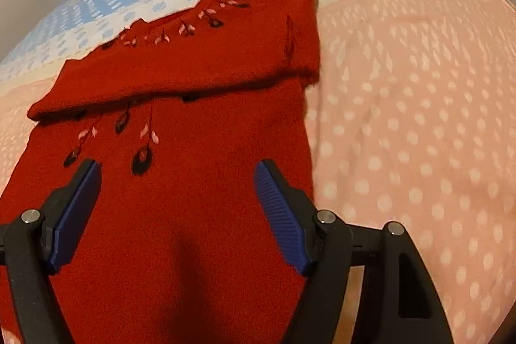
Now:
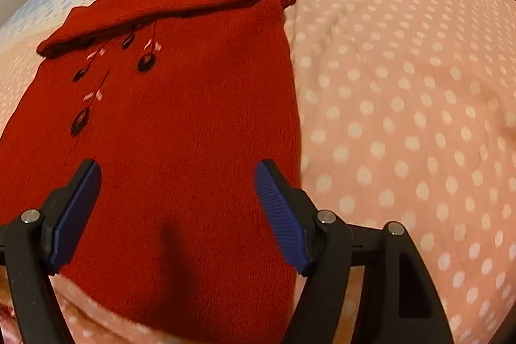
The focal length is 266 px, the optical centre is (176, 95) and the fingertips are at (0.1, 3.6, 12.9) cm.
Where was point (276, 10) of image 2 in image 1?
[297, 99]
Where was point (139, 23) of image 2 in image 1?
[134, 100]
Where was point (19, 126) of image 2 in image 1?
[15, 201]
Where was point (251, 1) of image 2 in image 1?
[267, 83]
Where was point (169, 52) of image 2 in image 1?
[169, 149]
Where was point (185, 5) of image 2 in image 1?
[188, 84]
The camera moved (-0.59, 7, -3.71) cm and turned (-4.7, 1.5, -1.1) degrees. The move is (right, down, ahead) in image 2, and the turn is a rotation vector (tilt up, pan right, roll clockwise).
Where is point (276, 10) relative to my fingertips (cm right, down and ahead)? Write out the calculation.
Same point in image 1: (297, 99)
Lens distortion: too large to triangulate
Estimated depth ≈ 22.7 cm
Right of the camera ≈ 9.3 cm
Down from the camera ≈ -7.9 cm
From the fingertips = (right, down, depth) − fingertips = (9.3, -7.9, 22.7) − (0.1, 3.6, 12.9) = (9.2, -11.5, 9.8) cm
Would the fingertips close on that exact spot? no
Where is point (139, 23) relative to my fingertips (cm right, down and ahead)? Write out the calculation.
Same point in image 1: (134, 100)
Lens distortion: small
Corrected for the turn = (134, 100) rotated by (4.7, -1.5, 1.1) degrees = (127, 77)
Disparity in y = 77 − 23 = 54 px
Pixels from centre = 77 − 95 = -18 px
Depth = (focal length × move down − pixels from centre × move ahead) / disparity = (266 × 7 − (-18) × (-3.71)) / 54 = (1862 − 66.78) / 54 = 1795.22 / 54 = 33.2 cm
Right of the camera ≈ -4.8 cm
Down from the camera ≈ -9.2 cm
From the fingertips = (right, down, depth) − fingertips = (-4.8, -9.2, 33.2) − (0.1, 3.6, 12.9) = (-4.9, -12.8, 20.3) cm
Would the fingertips close on that exact spot? no
